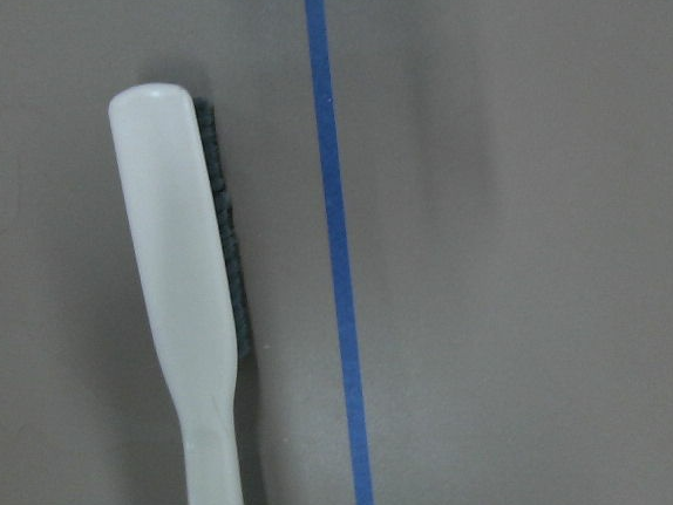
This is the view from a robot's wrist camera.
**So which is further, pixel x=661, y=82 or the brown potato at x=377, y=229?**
not in frame

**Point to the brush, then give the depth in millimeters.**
x=182, y=294, 249 mm

